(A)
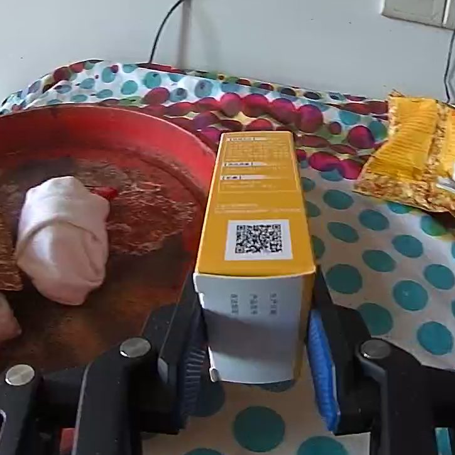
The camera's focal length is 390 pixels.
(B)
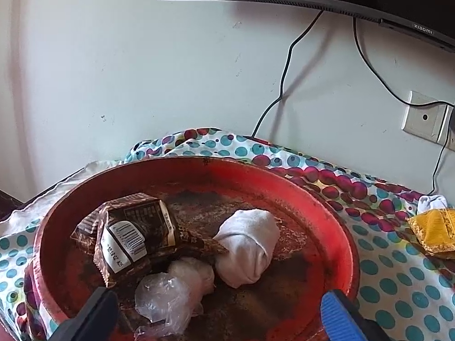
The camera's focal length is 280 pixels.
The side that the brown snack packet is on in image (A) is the right.
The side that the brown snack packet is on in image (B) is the left.
